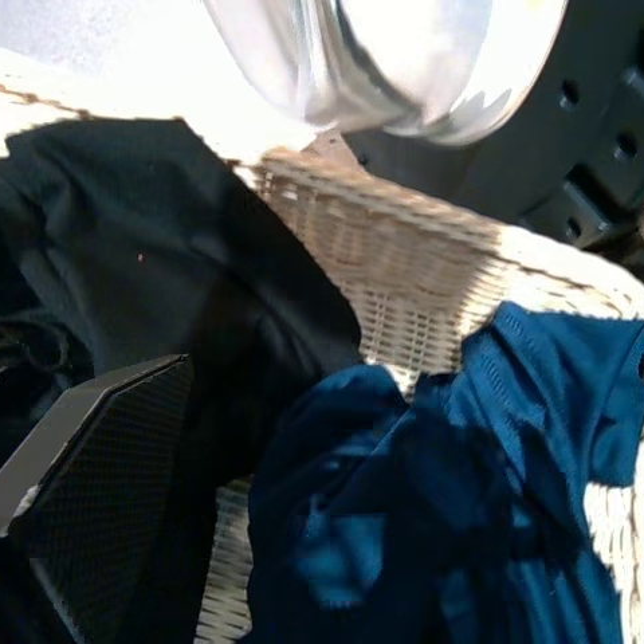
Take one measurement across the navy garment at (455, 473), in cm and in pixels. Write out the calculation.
Actual span: about 15.3 cm
Edge pixels: (256, 473), (633, 473)
Span in the image = 633 - 256 = 377 px
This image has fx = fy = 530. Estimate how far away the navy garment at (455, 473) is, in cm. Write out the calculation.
Distance from the camera = focal length * actual span / span in the image = 530 * 15.3 / 377 = 21.5 cm
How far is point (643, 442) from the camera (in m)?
0.208
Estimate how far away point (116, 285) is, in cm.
20.8
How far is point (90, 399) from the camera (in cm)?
8.0
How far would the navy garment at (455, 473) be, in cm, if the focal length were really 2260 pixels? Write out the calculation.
Distance from the camera = focal length * actual span / span in the image = 2260 * 15.3 / 377 = 91.7 cm
